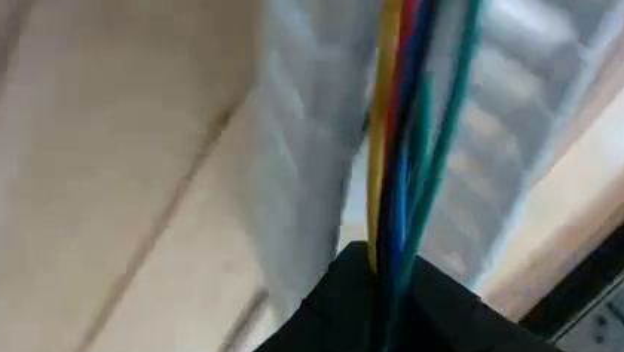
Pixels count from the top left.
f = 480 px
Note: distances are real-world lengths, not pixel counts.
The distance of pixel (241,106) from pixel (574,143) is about 0.136 meters.
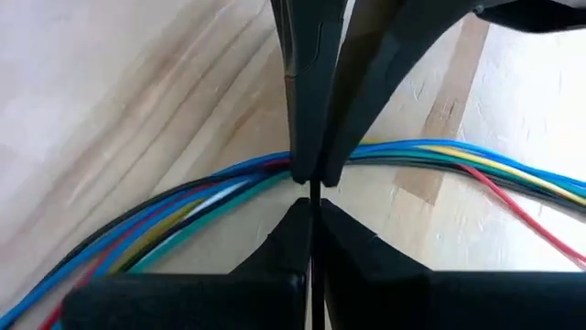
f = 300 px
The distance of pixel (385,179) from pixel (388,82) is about 0.046 meters.
